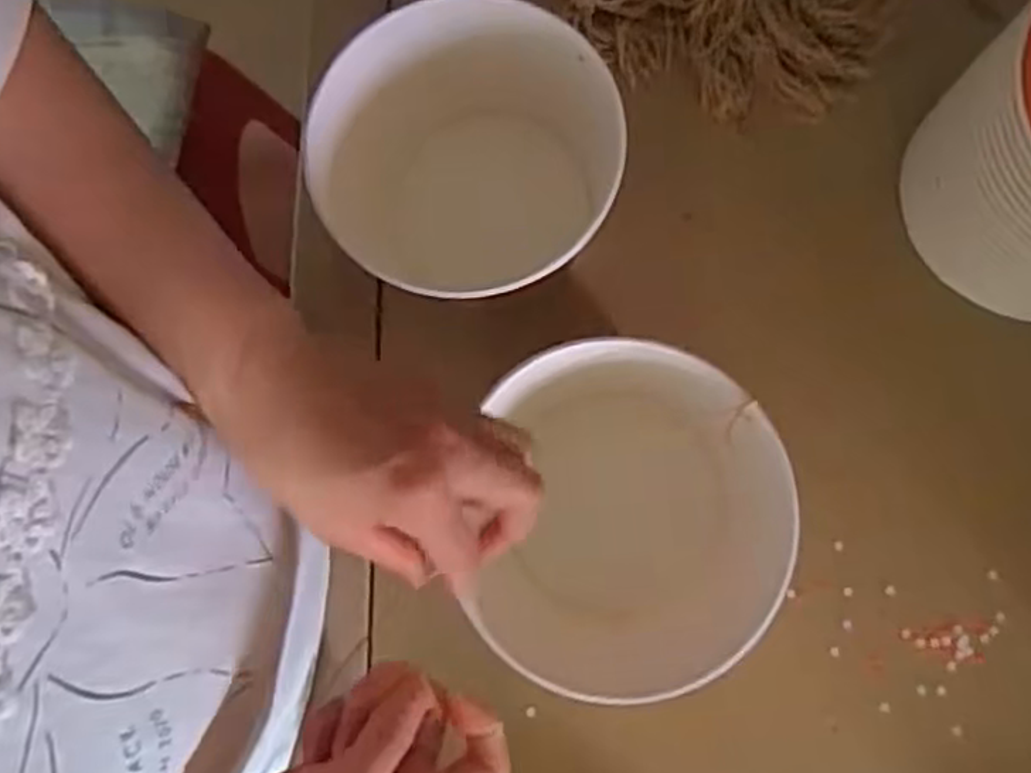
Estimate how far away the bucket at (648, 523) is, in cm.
46.8
